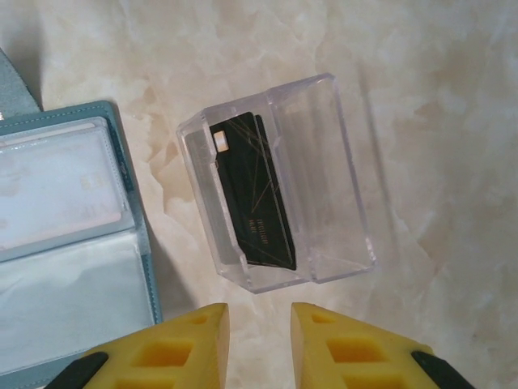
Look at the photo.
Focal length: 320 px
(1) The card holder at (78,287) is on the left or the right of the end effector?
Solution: left
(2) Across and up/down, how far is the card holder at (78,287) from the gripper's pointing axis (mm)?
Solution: 109 mm to the left, 59 mm down
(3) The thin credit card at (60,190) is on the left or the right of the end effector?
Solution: left
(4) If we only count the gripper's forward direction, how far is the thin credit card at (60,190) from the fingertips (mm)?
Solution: 103 mm
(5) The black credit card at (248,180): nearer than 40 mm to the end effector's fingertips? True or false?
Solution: false
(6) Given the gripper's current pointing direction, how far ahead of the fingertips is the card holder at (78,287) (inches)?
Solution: 3.1 in
